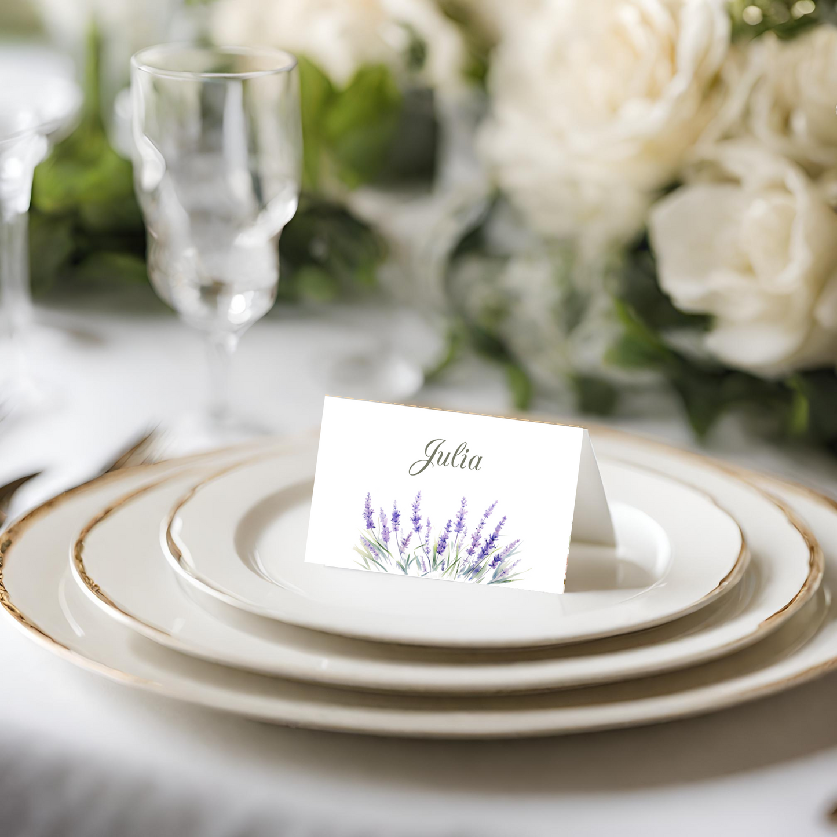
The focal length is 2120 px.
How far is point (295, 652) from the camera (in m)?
0.644
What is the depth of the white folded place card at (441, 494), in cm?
69.9
